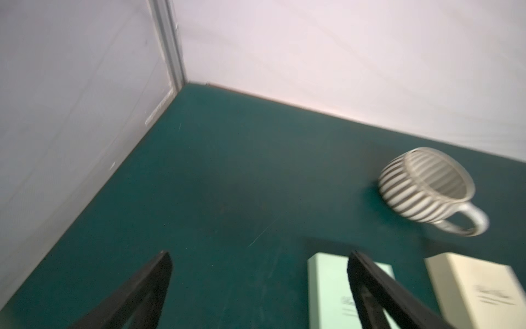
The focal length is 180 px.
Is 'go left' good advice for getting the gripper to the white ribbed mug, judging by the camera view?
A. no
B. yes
A.
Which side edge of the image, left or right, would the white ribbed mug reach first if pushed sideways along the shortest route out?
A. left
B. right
B.
